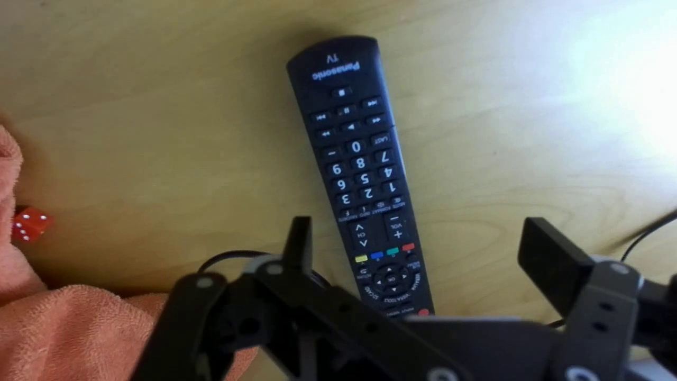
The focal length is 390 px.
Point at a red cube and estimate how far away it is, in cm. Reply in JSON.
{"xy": [31, 223], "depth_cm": 26.0}
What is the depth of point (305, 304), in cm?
9.2
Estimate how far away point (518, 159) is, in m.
0.28
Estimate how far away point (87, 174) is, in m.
0.26
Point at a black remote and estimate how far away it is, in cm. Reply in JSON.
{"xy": [359, 170], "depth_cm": 24.6}
